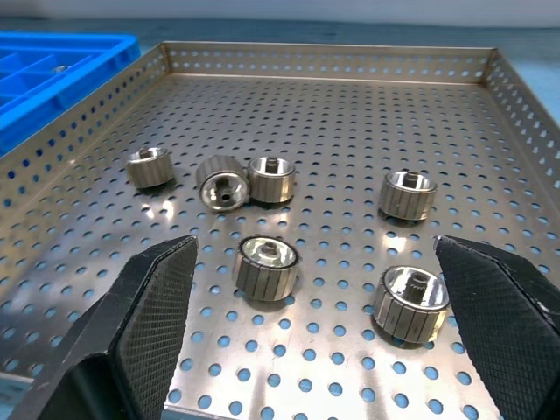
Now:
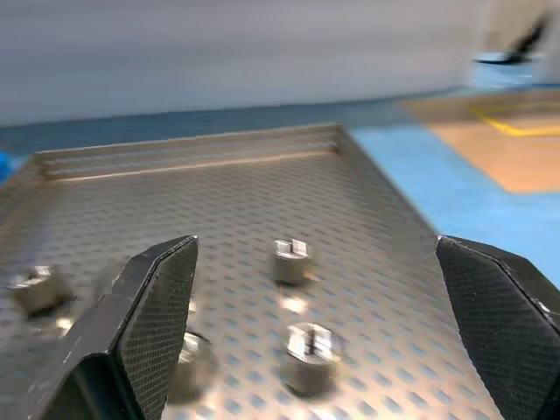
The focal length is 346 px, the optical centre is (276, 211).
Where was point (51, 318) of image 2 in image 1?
[158, 197]
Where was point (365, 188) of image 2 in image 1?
[510, 132]
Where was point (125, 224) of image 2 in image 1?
[233, 125]
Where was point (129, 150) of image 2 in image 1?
[247, 51]
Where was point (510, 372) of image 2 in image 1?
on the gripper
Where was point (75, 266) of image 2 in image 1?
[182, 155]
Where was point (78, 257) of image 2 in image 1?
[186, 148]
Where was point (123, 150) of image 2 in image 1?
[242, 49]
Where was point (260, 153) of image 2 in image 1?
[385, 74]
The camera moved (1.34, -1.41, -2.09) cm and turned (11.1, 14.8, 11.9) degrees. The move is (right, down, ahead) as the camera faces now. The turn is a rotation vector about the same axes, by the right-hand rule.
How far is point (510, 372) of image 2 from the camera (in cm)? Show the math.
Same point in image 1: it moves with the camera, so can't triangulate
Estimated depth ≈ 6.9 cm
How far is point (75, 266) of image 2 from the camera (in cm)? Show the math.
Same point in image 1: (182, 155)
Lens distortion: small
With the camera's turn undone = (182, 155) rotated by (-11.1, -14.8, -11.9) degrees = (74, 253)
Shift in y = 253 − 266 = -13 px
Pixels from centre = 253 − 211 = 42 px
Depth = (focal length × move down − pixels from centre × move ahead) / shift = (346 × (-1.41) − 42 × (-2.09)) / (-13) = (-487.86 − (-87.78)) / (-13) = -400.08 / (-13) = 30.8 cm
